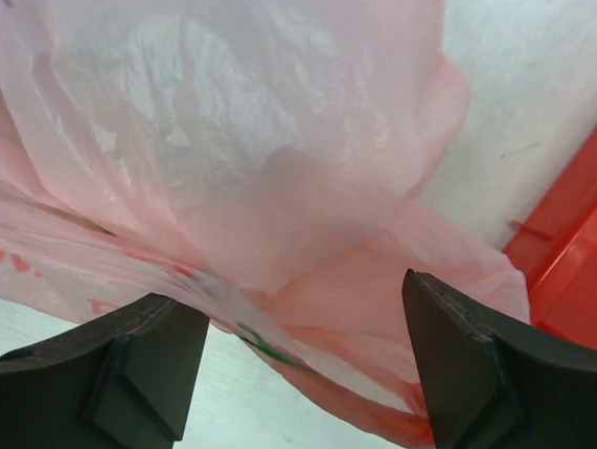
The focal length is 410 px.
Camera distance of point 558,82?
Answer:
23.3 centimeters
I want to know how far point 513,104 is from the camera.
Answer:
23.7 centimeters
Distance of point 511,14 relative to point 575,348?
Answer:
22.0 centimeters
